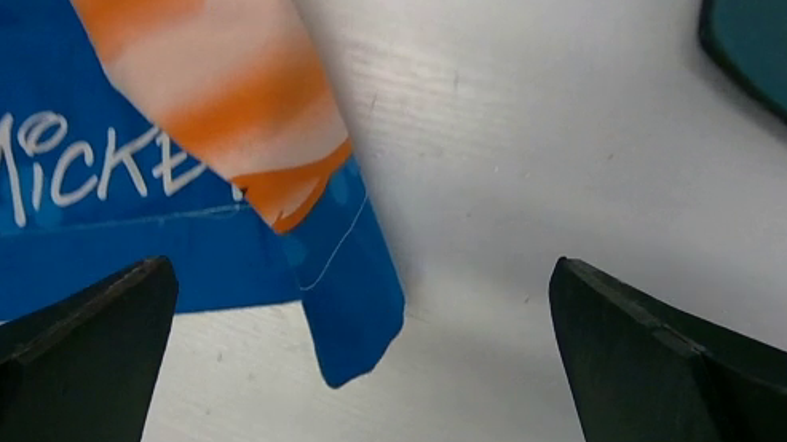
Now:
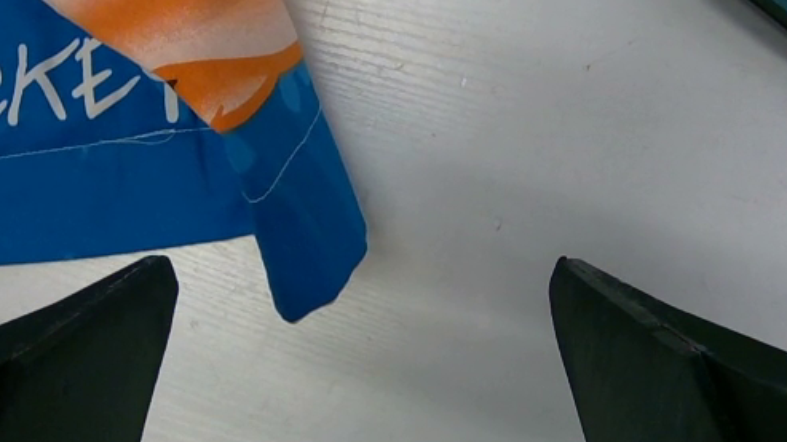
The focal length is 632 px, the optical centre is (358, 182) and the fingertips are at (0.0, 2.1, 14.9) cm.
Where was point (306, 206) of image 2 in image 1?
[354, 281]
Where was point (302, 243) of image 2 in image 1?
[349, 313]
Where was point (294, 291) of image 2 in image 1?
[337, 360]
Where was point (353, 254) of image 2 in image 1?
[391, 327]
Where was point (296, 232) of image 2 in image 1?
[340, 309]
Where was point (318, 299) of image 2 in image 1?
[358, 368]
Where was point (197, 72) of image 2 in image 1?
[263, 182]
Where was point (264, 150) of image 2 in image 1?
[315, 245]
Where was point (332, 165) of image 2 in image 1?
[376, 248]
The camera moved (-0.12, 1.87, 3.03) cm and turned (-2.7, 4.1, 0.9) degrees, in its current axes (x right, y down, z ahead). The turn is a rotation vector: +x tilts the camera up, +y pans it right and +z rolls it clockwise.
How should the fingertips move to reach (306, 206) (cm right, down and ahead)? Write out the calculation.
Same point in image 1: (354, 281)
Lens distortion: small
Corrected for the turn = (354, 281) rotated by (2.7, -4.1, -0.9) degrees = (310, 251)
Shift in y = 251 − 206 = 45 px
Pixels from centre = 251 − 182 = 69 px
Depth = (focal length × move down − pixels from centre × move ahead) ÷ shift = (632 × 1.87 − 69 × 3.03) ÷ 45 = (1181.84 − 209.07) ÷ 45 = 972.77 ÷ 45 = 21.6 cm
Right of the camera = (x − centre x) × depth ÷ focal length = (306 − 358) × 21.6 ÷ 632 = -1.8 cm
Down from the camera = (y − centre y) × depth ÷ focal length = (206 − 182) × 21.6 ÷ 632 = 0.8 cm
Offset = (right, down, depth) − fingertips = (-1.8, 0.8, 21.6) − (0.0, 2.1, 14.9) = (-1.8, -1.3, 6.7) cm
If I closed now, would that point be between the fingertips? no
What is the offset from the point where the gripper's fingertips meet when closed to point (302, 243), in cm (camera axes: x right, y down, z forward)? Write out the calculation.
Same point in image 1: (349, 313)
Lens distortion: small
Corrected for the turn = (349, 313) rotated by (2.7, -4.1, -0.9) degrees = (306, 283)
Shift in y = 283 − 243 = 40 px
Pixels from centre = 283 − 182 = 101 px
Depth = (focal length × move down − pixels from centre × move ahead) ÷ shift = (632 × 1.87 − 101 × 3.03) ÷ 40 = (1181.84 − 306.03) ÷ 40 = 875.81 ÷ 40 = 21.9 cm
Right of the camera = (x − centre x) × depth ÷ focal length = (302 − 358) × 21.9 ÷ 632 = -1.9 cm
Down from the camera = (y − centre y) × depth ÷ focal length = (243 − 182) × 21.9 ÷ 632 = 2.1 cm
Offset = (right, down, depth) − fingertips = (-1.9, 2.1, 21.9) − (0.0, 2.1, 14.9) = (-1.9, 0.0, 7.0) cm
If I closed now, would that point be between the fingertips? no
